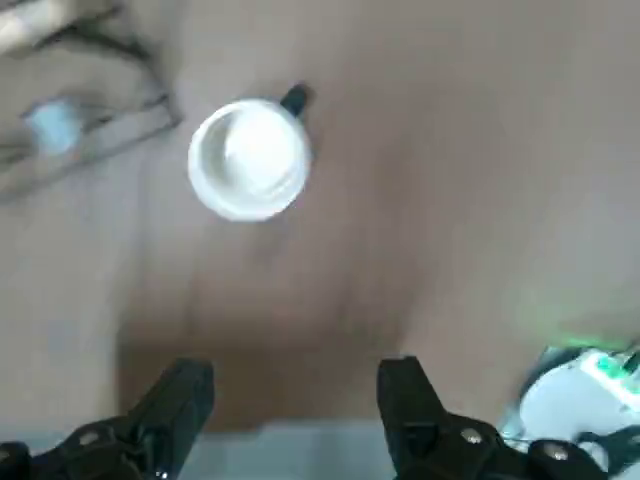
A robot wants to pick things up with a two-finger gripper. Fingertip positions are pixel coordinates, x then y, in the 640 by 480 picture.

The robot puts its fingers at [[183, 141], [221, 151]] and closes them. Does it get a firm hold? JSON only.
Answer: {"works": true}

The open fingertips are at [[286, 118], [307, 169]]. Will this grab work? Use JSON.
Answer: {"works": false, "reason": "finger_hits_object"}

